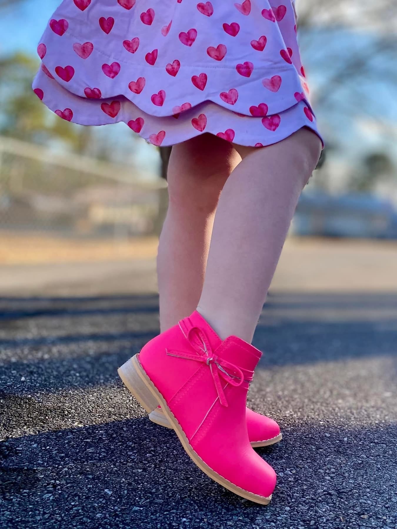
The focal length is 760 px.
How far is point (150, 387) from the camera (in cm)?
69.9
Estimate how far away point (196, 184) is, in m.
0.798
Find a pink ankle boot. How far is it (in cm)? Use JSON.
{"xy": [204, 401], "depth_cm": 68.0}
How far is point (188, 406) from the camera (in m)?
0.683
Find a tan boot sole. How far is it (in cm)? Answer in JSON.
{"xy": [156, 399], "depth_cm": 70.1}
